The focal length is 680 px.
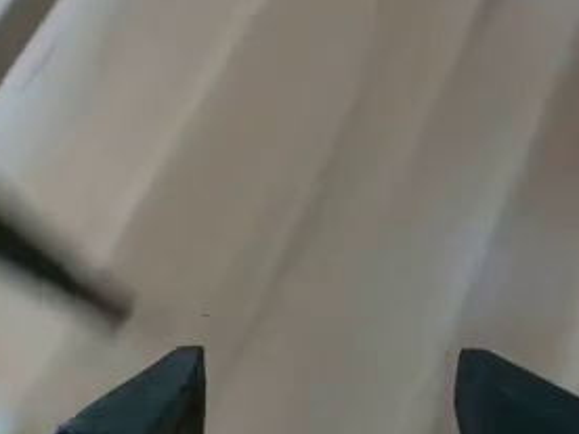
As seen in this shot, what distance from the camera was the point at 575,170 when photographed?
278 mm

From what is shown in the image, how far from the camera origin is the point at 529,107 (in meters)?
0.289

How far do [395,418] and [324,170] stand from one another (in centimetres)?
10.4

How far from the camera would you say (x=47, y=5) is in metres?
0.325

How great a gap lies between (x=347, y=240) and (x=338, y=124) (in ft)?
0.169

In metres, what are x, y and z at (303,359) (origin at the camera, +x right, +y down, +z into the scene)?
(0.005, 0.055, 0.257)

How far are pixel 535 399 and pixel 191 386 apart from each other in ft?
0.146

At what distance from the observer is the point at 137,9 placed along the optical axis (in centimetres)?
32.0

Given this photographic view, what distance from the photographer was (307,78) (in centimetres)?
30.1

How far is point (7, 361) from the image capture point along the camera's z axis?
0.265m

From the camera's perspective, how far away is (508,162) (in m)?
0.281

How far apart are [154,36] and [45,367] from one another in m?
0.154

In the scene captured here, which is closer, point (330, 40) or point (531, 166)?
point (531, 166)

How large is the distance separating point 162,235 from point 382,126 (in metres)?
0.103

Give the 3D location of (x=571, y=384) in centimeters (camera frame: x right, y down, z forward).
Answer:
(10.4, 6.2, 24.8)

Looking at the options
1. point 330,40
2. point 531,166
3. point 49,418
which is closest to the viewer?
point 49,418

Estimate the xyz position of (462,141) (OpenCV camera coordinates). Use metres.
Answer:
(0.072, -0.031, 0.285)

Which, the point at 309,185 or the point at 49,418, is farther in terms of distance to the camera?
the point at 309,185

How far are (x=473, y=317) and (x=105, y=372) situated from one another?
14.3 cm

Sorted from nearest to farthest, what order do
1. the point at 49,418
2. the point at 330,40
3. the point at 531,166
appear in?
the point at 49,418 → the point at 531,166 → the point at 330,40

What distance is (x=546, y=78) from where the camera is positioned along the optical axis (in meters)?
0.293

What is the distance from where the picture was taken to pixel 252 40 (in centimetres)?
31.0
